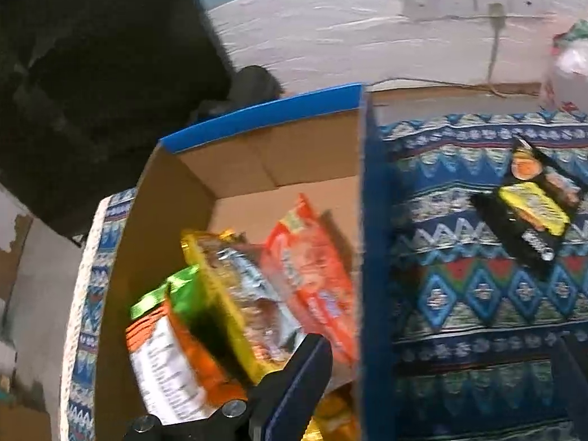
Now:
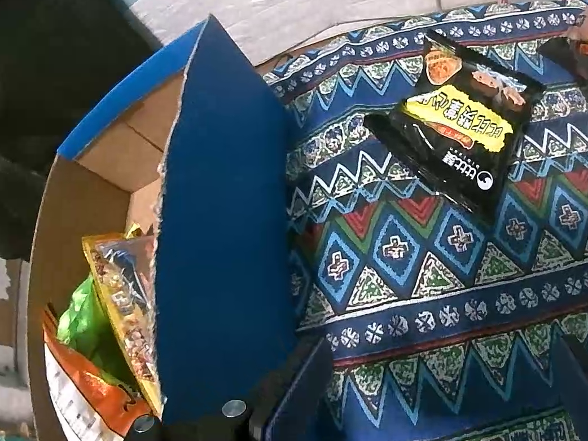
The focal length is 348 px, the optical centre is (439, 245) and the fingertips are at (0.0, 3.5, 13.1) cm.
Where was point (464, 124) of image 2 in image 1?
[537, 212]
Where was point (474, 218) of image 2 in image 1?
[535, 279]
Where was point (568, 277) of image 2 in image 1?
out of view
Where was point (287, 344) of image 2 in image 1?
[386, 353]
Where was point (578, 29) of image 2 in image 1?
out of view
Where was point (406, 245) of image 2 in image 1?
[490, 291]
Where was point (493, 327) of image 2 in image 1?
[543, 354]
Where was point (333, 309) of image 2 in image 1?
[431, 329]
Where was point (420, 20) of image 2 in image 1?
[504, 117]
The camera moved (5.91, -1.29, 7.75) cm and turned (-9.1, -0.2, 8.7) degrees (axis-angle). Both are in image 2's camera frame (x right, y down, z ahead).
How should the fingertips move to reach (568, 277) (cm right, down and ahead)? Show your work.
Match in image 1: out of view, so can't triangulate
Depth: about 18.8 cm
Right of the camera: about 7.4 cm
Down from the camera: about 1.8 cm
Offset = (right, down, depth) - fingertips = (7.4, 1.8, 18.8) - (0.0, 3.5, 13.1) = (7.4, -1.7, 5.7) cm
Between the fingers? no
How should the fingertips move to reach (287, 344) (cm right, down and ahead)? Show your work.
Match in image 1: (386, 353)
Lens distortion: too large to triangulate
Depth: about 17.3 cm
Right of the camera: about -8.4 cm
Down from the camera: about 5.4 cm
Offset = (right, down, depth) - fingertips = (-8.4, 5.4, 17.3) - (0.0, 3.5, 13.1) = (-8.4, 1.9, 4.2) cm
Between the fingers? no
